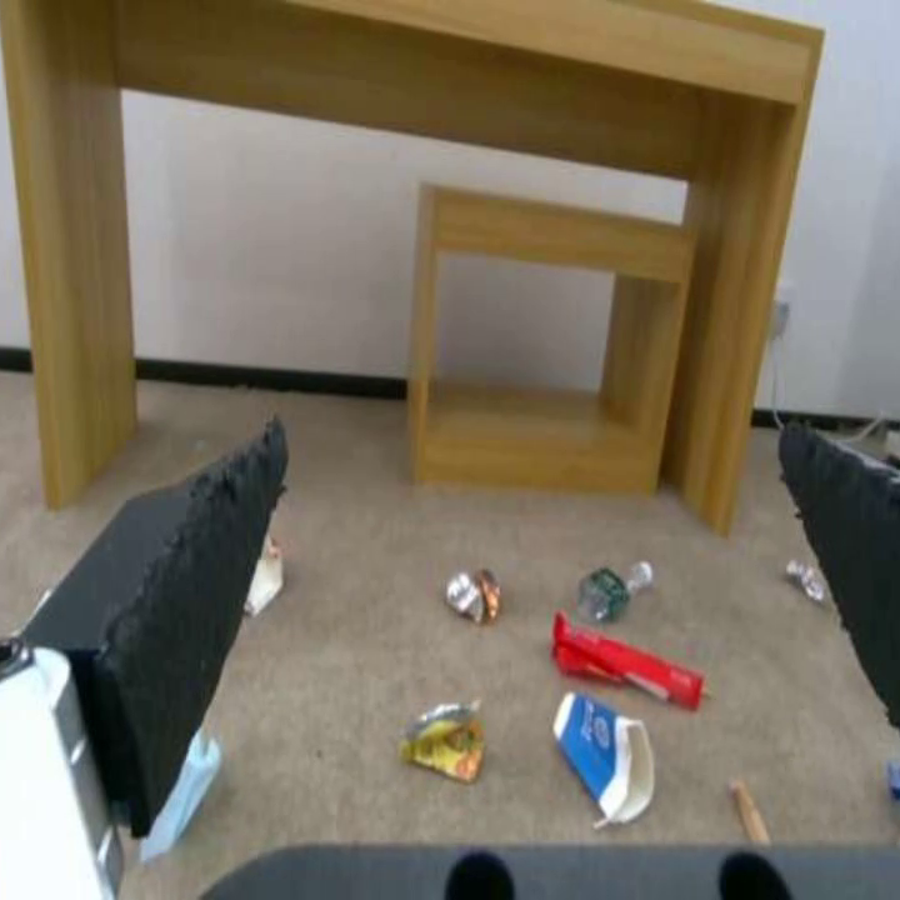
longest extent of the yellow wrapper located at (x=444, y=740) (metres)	0.099
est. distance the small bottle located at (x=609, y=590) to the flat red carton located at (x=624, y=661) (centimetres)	13.9
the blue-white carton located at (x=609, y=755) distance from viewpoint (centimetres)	69.7
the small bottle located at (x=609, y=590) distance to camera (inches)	38.5
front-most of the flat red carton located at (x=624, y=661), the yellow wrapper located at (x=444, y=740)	yellow wrapper
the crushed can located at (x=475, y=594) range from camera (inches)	36.9
